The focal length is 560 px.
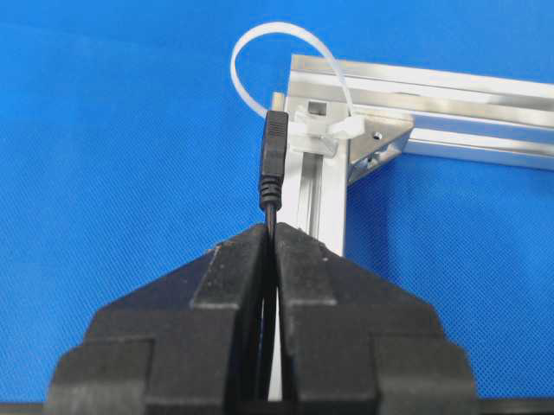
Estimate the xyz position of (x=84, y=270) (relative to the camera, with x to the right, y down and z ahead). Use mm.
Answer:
(-78, 23, 231)

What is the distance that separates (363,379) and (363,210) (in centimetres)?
18.0

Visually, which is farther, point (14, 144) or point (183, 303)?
point (14, 144)

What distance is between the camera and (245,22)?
1.051 ft

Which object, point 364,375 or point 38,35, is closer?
point 364,375

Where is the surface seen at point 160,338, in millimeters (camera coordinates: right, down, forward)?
(-17, 18, 83)

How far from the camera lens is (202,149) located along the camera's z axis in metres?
0.269

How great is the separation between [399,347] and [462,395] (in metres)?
0.010

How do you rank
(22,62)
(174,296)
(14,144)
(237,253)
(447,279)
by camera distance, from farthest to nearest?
(22,62) → (14,144) → (447,279) → (237,253) → (174,296)

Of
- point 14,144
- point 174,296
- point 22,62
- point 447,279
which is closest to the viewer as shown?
point 174,296

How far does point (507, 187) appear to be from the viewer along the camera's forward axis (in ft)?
0.872

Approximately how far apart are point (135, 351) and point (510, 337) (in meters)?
0.187

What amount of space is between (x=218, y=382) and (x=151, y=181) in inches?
7.42

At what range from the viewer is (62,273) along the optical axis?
23.0 cm

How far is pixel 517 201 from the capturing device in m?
0.262

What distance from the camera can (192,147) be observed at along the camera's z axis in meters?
0.269

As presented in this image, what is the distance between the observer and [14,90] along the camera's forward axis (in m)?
0.283

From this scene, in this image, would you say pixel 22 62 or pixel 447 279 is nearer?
pixel 447 279

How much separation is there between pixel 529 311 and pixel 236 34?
8.13 inches

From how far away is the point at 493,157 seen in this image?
0.266 m

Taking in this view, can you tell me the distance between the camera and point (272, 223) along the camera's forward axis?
5.70 inches

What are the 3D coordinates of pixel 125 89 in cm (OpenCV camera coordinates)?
(-7.6, -6.4, 28.7)
